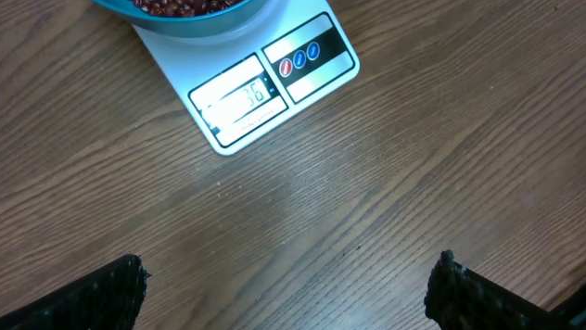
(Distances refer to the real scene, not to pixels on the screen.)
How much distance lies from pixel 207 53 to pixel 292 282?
216 millimetres

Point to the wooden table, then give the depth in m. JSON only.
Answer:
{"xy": [347, 203], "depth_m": 0.285}

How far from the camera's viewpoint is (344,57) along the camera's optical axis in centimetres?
27.1

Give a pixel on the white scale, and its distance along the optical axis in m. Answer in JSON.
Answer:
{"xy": [272, 78], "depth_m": 0.261}

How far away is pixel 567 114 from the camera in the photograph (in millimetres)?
314

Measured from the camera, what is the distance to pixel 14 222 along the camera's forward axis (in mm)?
251

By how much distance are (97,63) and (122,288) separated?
0.823 feet

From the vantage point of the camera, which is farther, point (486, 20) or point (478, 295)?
point (486, 20)

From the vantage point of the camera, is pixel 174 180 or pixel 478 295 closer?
pixel 478 295

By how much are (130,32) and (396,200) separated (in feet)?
0.95

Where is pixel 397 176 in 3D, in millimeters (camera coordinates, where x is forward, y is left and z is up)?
(292, -101, -11)

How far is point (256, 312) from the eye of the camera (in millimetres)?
273

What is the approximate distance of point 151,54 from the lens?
24.8 cm

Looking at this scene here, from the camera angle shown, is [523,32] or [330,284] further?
[523,32]

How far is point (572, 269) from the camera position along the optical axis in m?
0.31

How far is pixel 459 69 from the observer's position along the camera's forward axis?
0.30m

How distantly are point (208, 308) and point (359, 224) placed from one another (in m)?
0.16

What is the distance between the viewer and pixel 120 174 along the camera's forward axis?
0.26m

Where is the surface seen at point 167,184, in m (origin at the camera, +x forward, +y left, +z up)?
(0.266, 0.112, -0.018)
